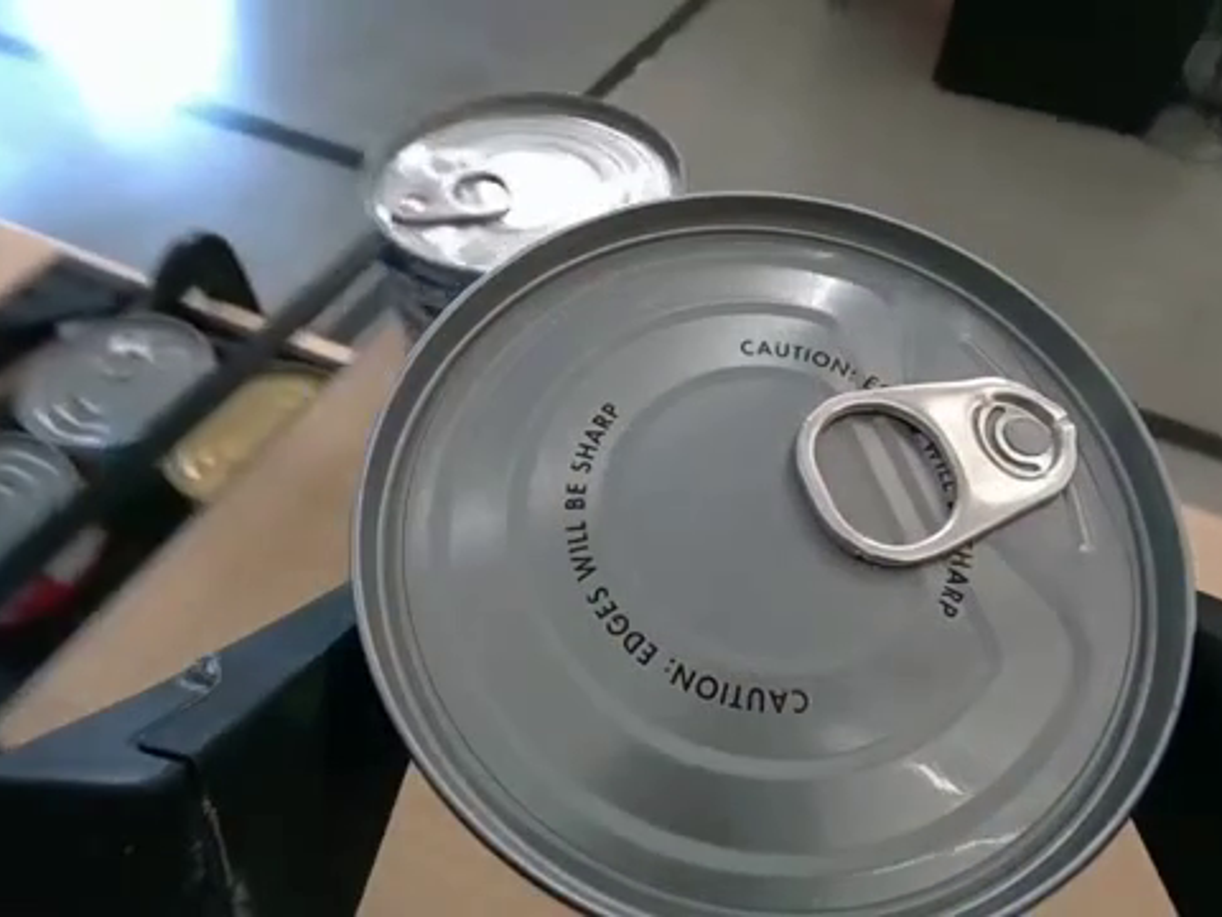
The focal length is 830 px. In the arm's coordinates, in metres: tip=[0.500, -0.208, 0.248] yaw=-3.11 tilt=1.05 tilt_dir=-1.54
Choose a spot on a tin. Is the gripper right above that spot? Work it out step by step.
Tin: pixel (765, 551)
Spot straight below the gripper: (767, 597)
Error right in the image ≈ -0.003 m
Error up in the image ≈ -0.009 m (measured parallel to the ground, though from here the point appears above the landing spot)
Image right, in the arm's axes = (cos(yaw), sin(yaw)) = (cos(-3.11), sin(-3.11)) = (-1.000, -0.032)
Image up, in the arm's axes = (-sin(yaw), cos(yaw)) = (0.032, -1.000)
Move = error right × image right + error up × image up = -0.003 × (-1.000, -0.032) + (-0.009) × (0.032, -1.000) = (0.003, 0.009) m
Target = tip + move = (0.500, -0.208) + (0.003, 0.009) = (0.503, -0.199) m
Distance to move = √(0.003² + 0.009²) = 0.009 m
Lined up (within 0.02 m)? 0.009 < 0.02, so yes
